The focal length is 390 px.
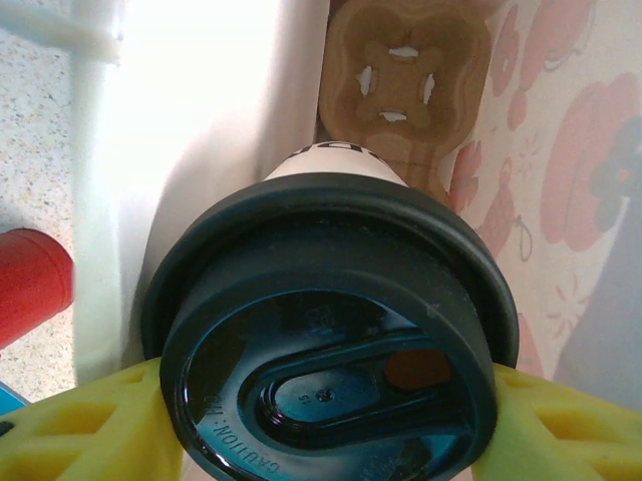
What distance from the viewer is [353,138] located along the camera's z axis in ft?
0.89

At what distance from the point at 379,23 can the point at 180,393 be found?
0.26 m

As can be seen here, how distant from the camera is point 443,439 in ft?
0.26

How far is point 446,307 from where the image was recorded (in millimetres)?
68

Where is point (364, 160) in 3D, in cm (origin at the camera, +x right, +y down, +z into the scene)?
(1.4, -2.5, 12.3)

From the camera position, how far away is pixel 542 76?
6.40 inches

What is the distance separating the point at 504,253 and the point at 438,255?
115 millimetres

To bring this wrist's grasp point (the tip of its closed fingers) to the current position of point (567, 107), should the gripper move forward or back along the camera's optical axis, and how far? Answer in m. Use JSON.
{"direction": "forward", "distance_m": 0.045}

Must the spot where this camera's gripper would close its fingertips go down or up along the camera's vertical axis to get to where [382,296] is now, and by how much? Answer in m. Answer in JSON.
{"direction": "up", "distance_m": 0.025}

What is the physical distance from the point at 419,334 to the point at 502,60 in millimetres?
209

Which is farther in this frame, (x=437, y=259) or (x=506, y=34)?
(x=506, y=34)

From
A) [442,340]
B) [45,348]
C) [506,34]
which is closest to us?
[442,340]

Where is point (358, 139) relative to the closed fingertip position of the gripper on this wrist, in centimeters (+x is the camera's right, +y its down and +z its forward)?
(2.5, -10.4, 17.8)

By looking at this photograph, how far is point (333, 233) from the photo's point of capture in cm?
7.3

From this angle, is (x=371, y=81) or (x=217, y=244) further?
(x=371, y=81)

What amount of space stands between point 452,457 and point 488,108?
0.21 meters

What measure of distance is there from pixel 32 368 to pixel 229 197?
471 millimetres

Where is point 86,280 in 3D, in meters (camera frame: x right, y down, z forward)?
(-0.049, 0.008, 0.082)

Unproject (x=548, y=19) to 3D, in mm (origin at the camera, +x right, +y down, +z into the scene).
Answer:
(97, -94, 165)

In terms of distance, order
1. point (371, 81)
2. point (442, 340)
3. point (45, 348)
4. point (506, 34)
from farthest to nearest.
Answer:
point (45, 348), point (371, 81), point (506, 34), point (442, 340)

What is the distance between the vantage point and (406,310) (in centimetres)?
6.6

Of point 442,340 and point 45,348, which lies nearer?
point 442,340

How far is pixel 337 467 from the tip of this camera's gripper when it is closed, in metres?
0.02

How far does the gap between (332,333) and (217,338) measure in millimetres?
22

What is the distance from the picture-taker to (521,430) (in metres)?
0.07

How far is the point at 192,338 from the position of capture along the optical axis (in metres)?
0.07

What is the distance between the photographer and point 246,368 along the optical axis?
0.248 ft
